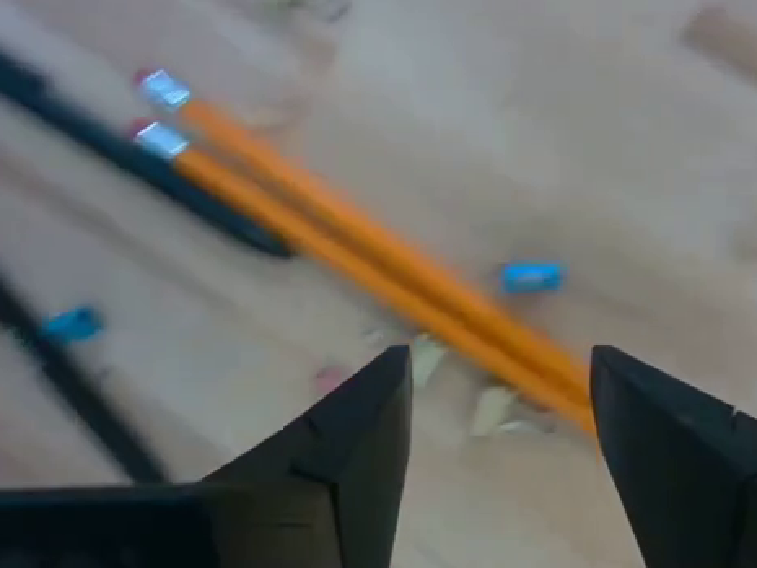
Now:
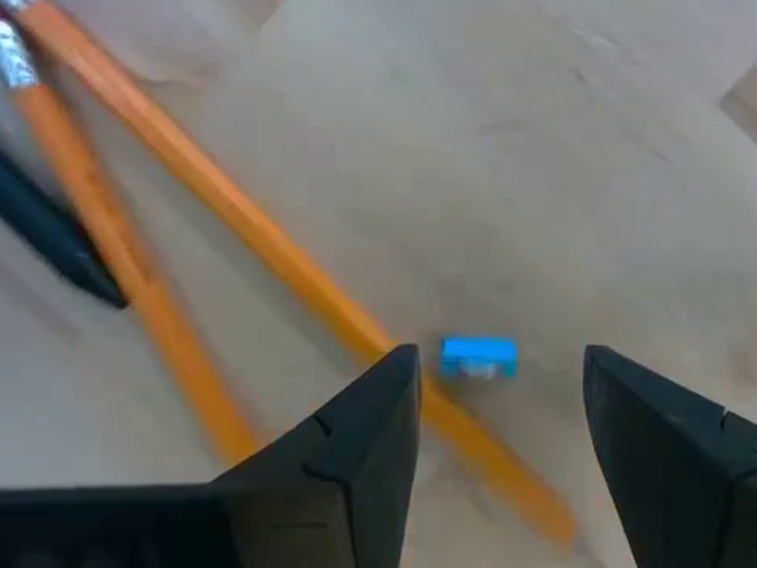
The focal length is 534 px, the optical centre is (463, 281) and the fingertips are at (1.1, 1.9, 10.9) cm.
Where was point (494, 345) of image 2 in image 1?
[541, 267]
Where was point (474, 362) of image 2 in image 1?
[528, 280]
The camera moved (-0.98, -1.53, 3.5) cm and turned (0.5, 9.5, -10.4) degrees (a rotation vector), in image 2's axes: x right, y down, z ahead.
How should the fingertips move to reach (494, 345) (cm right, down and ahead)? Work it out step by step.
In image 1: (541, 267)
Lens distortion: small
Without the rotation = (541, 267) rotated by (-0.5, -9.5, 10.4) degrees = (453, 278)
Shift in y = 278 - 345 = -67 px
Pixels from centre = 278 - 281 = -3 px
Depth = (focal length * move down - pixels from centre * move ahead) / shift = (534 * (-1.53) - (-3) * 3.5) / (-67) = (-817.02 - (-10.5)) / (-67) = -806.52 / (-67) = 12.0 cm
Right of the camera = (x - centre x) * depth / focal length = (494 - 463) * 12.0 / 534 = 0.7 cm
Down from the camera = (y - centre y) * depth / focal length = (345 - 281) * 12.0 / 534 = 1.4 cm
Offset = (right, down, depth) - fingertips = (0.7, 1.4, 12.0) - (1.1, 1.9, 10.9) = (-0.4, -0.5, 1.1) cm
Between the fingers? maybe
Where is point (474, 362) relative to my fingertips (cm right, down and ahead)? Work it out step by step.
In image 1: (528, 280)
Lens distortion: small
Without the rotation = (528, 280) rotated by (-0.5, -9.5, 10.4) degrees = (438, 288)
Shift in y = 288 - 362 = -74 px
Pixels from centre = 288 - 281 = 7 px
Depth = (focal length * move down - pixels from centre * move ahead) / shift = (534 * (-1.53) - 7 * 3.5) / (-74) = (-817.02 - 24.5) / (-74) = -841.52 / (-74) = 11.4 cm
Right of the camera = (x - centre x) * depth / focal length = (474 - 463) * 11.4 / 534 = 0.2 cm
Down from the camera = (y - centre y) * depth / focal length = (362 - 281) * 11.4 / 534 = 1.7 cm
Offset = (right, down, depth) - fingertips = (0.2, 1.7, 11.4) - (1.1, 1.9, 10.9) = (-0.9, -0.2, 0.5) cm
Between the fingers? yes
